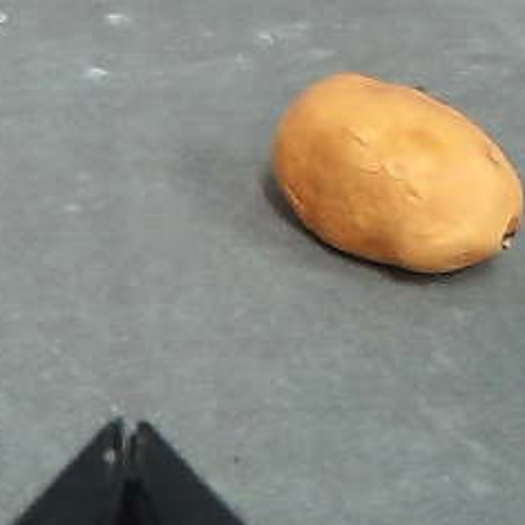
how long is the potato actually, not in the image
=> close to 0.089 m
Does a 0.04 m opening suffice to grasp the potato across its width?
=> nope
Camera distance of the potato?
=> Roughly 0.337 m.
